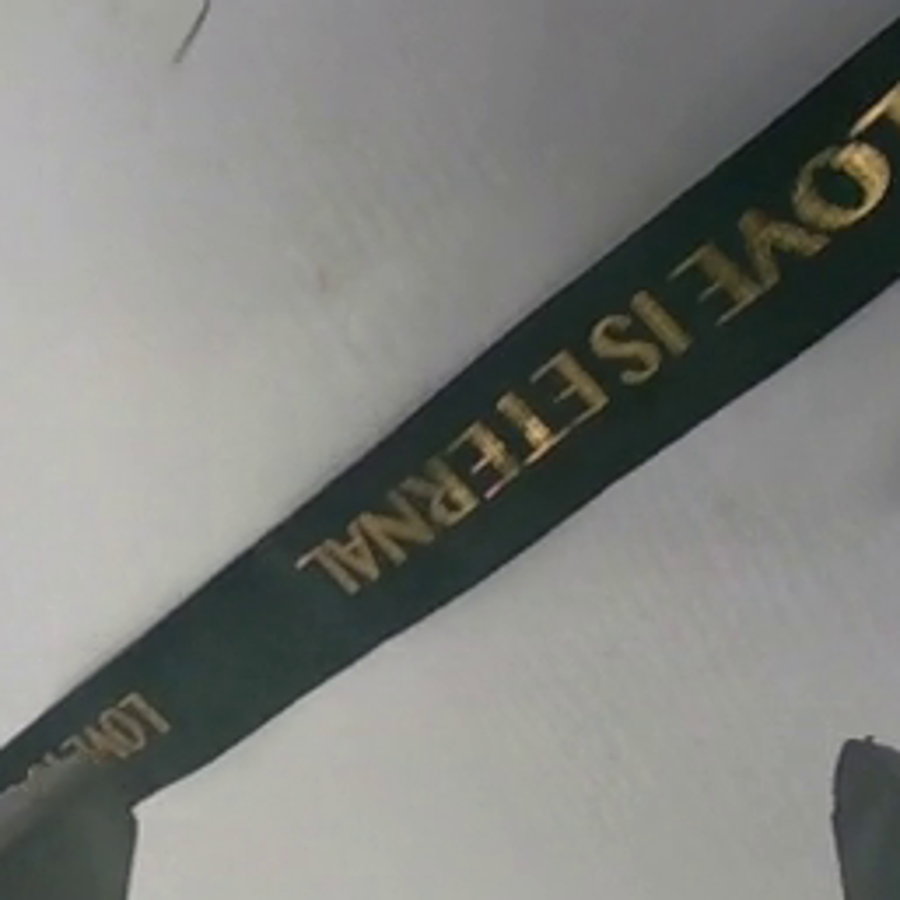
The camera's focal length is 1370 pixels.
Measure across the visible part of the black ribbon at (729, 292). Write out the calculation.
Physical size: about 2.4 cm
Opposite edges: (666, 207), (783, 364)
Size in the image = sqrt((783 - 666)^2 + (364 - 207)^2) = 196 px
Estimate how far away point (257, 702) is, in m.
0.236
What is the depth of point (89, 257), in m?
0.199
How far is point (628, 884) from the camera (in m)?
0.229
